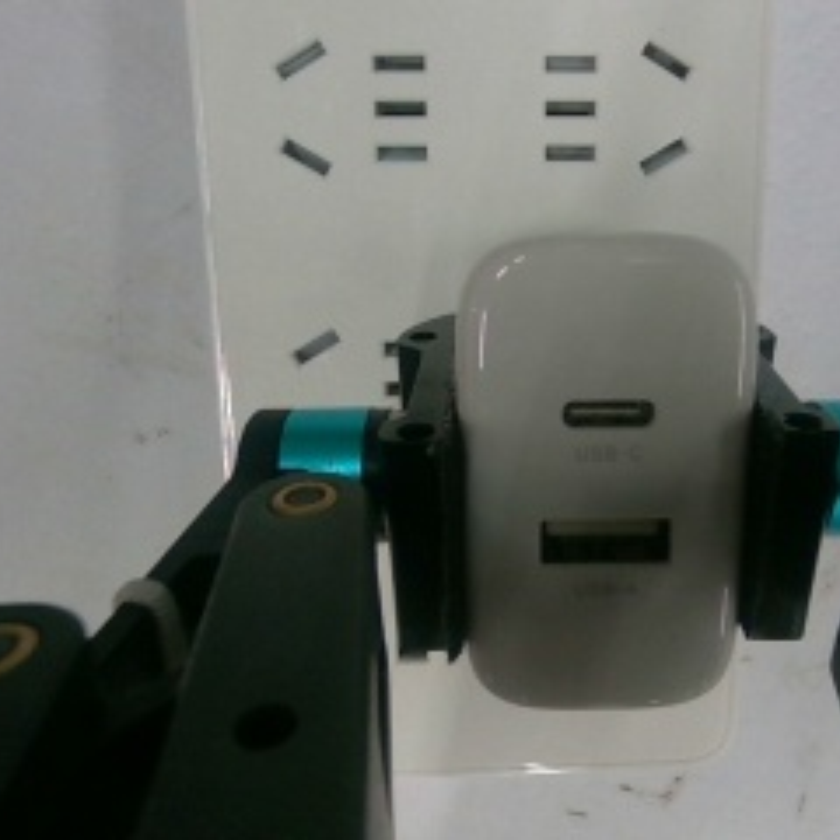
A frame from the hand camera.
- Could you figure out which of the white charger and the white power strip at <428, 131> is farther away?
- the white power strip
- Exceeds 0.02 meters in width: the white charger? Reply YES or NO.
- YES
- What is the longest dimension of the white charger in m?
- 0.058 meters
